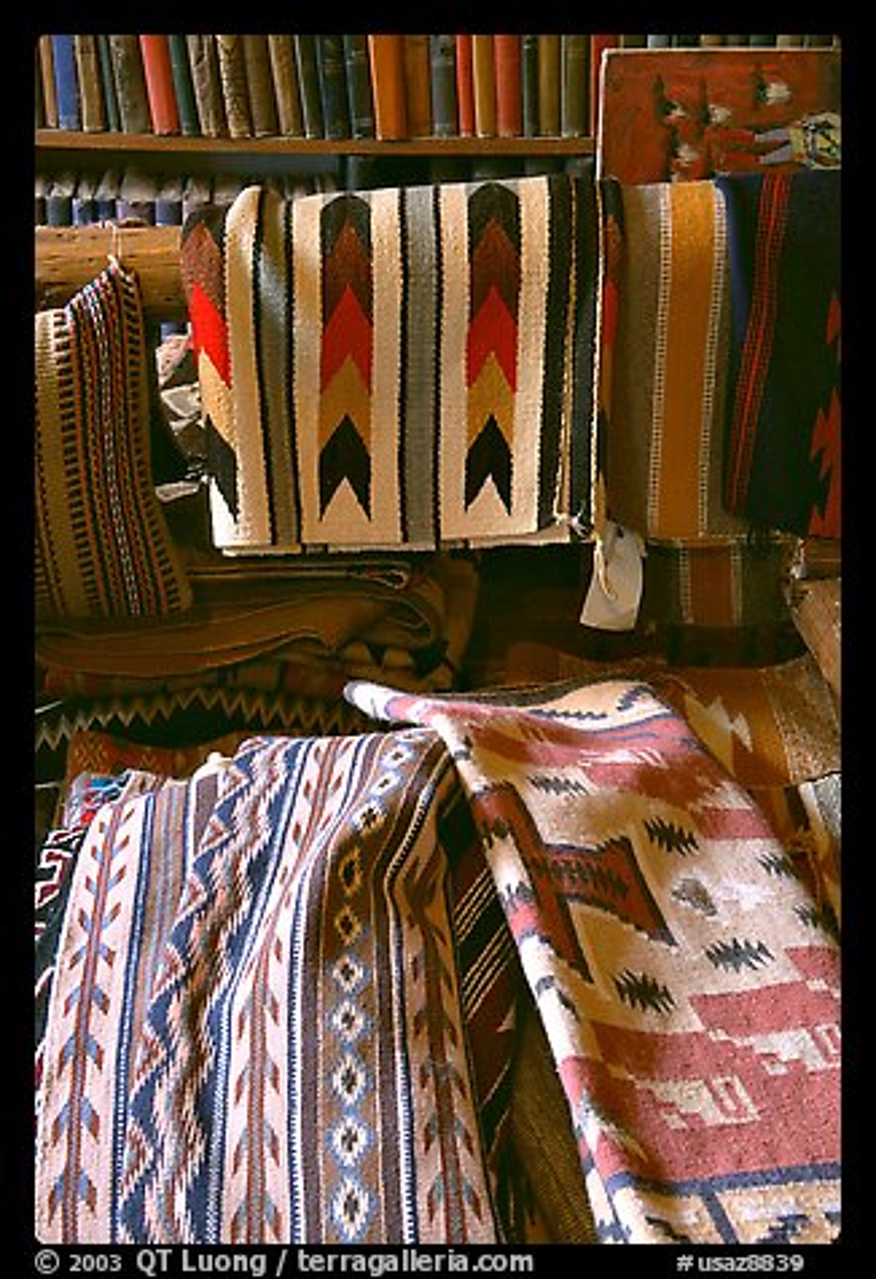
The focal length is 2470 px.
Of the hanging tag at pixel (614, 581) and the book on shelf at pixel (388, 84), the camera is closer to the hanging tag.
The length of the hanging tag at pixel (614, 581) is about 12 centimeters.
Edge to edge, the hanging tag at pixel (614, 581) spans 6 centimeters.
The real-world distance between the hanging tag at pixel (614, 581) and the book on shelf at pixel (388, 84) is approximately 151 centimeters.
